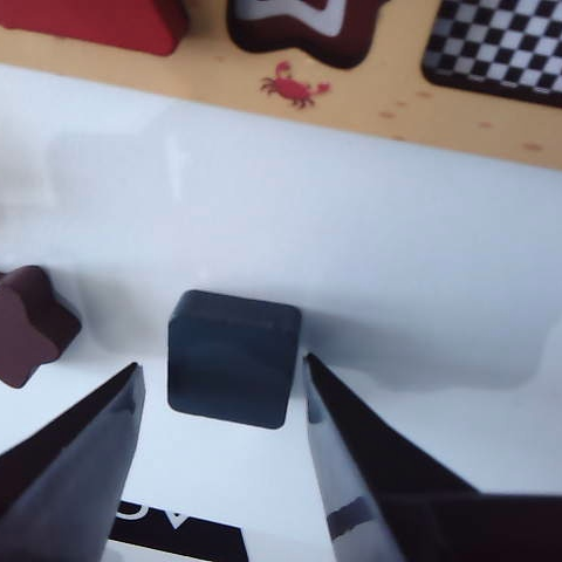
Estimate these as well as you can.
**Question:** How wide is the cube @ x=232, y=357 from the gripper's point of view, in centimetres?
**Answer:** 3.2cm

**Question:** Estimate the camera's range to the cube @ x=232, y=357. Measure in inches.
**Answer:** 5.2in

